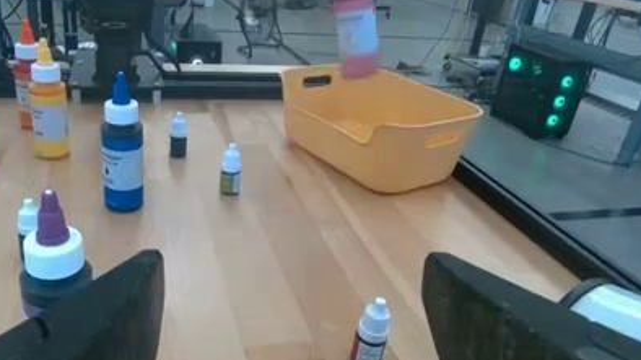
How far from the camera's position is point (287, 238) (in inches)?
17.06

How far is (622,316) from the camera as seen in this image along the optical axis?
0.498 ft

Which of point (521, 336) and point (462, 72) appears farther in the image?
point (462, 72)

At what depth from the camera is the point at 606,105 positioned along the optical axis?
3406 millimetres

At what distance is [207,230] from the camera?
0.42 meters

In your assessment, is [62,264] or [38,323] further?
[62,264]

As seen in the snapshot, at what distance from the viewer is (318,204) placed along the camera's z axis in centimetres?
49.3

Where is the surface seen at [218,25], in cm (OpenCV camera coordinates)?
(-65.4, -98.6, 333.5)

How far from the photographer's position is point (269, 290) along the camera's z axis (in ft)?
1.21

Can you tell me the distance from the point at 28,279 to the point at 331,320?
19.5cm

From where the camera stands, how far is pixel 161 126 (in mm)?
618

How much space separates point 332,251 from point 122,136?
0.627 ft

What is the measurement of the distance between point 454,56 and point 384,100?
3308 millimetres

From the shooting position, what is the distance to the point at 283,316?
34.6cm

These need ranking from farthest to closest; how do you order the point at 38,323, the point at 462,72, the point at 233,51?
the point at 462,72
the point at 233,51
the point at 38,323

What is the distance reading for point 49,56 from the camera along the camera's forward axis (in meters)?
0.48

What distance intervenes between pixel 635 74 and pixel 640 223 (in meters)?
0.94

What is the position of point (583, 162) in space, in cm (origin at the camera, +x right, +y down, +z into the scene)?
(137.1, -9.2, 302.1)

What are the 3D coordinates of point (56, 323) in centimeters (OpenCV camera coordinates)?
(-3.6, 2.0, 6.8)

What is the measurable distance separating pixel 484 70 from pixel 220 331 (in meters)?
3.69

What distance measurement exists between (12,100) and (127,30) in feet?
0.57

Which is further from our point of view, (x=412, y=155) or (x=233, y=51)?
(x=233, y=51)

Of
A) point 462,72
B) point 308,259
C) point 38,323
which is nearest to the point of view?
point 38,323
